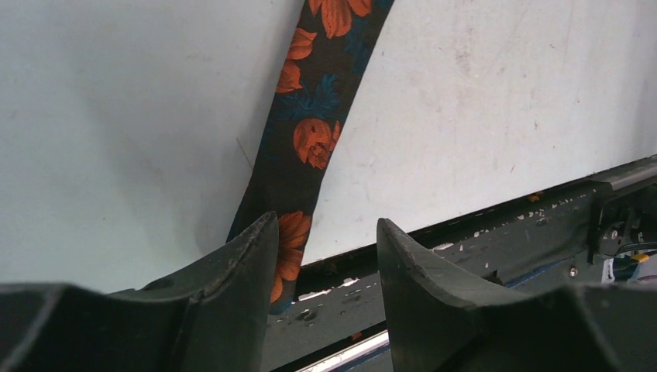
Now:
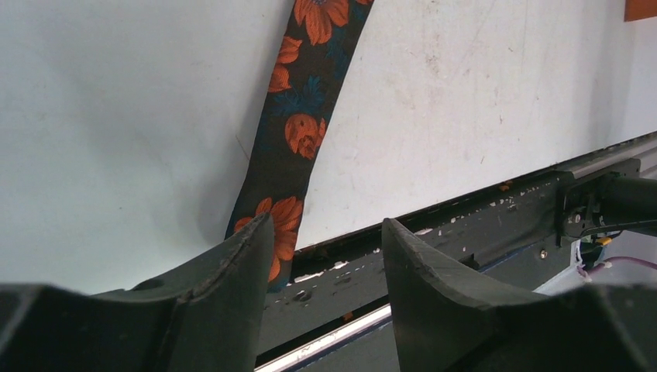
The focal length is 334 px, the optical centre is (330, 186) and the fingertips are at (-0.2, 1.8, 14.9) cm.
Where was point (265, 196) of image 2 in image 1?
[268, 209]
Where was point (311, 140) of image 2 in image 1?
[322, 148]
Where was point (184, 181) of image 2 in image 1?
[177, 190]
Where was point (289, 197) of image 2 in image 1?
[295, 211]
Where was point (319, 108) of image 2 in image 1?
[333, 111]
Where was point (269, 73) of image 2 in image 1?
[278, 69]
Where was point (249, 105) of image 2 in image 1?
[253, 105]
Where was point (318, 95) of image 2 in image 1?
[332, 97]
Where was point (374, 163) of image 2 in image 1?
[392, 172]
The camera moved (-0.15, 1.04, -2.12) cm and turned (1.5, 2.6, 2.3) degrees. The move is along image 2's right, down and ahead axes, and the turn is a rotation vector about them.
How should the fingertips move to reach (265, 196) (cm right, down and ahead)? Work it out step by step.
Match in image 1: (268, 209)
Lens distortion: small
Corrected for the turn = (268, 209) rotated by (-1.5, -2.6, -2.3) degrees = (253, 221)
Disparity in y = 221 − 196 = 25 px
Pixels from centre = 221 − 186 = 35 px
Depth = (focal length × move down − pixels from centre × move ahead) / disparity = (334 × 1.04 − 35 × (-2.12)) / 25 = (347.36 − (-74.2)) / 25 = 421.56 / 25 = 16.9 cm
Right of the camera = (x − centre x) × depth / focal length = (265 − 330) × 16.9 / 334 = -3.3 cm
Down from the camera = (y − centre y) × depth / focal length = (196 − 186) × 16.9 / 334 = 0.5 cm
Offset = (right, down, depth) − fingertips = (-3.3, 0.5, 16.9) − (-0.2, 1.8, 14.9) = (-3.1, -1.3, 2.0) cm
Would the fingertips close on that exact spot? no
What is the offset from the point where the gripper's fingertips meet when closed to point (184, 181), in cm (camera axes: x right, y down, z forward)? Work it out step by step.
Match in image 1: (177, 190)
Lens distortion: small
Corrected for the turn = (177, 190) rotated by (-1.5, -2.6, -2.3) degrees = (159, 206)
Disparity in x = 159 − 184 = -25 px
Pixels from centre = 159 − 330 = -171 px
Depth = (focal length × move right − pixels from centre × move ahead) / disparity = (334 × (-0.15) − (-171) × (-2.12)) / (-25) = (-50.1 − 362.52) / (-25) = -412.62 / (-25) = 16.5 cm
Right of the camera = (x − centre x) × depth / focal length = (184 − 330) × 16.5 / 334 = -7.2 cm
Down from the camera = (y − centre y) × depth / focal length = (181 − 186) × 16.5 / 334 = -0.2 cm
Offset = (right, down, depth) − fingertips = (-7.2, -0.2, 16.5) − (-0.2, 1.8, 14.9) = (-7.0, -2.0, 1.6) cm
Would the fingertips close on that exact spot? no
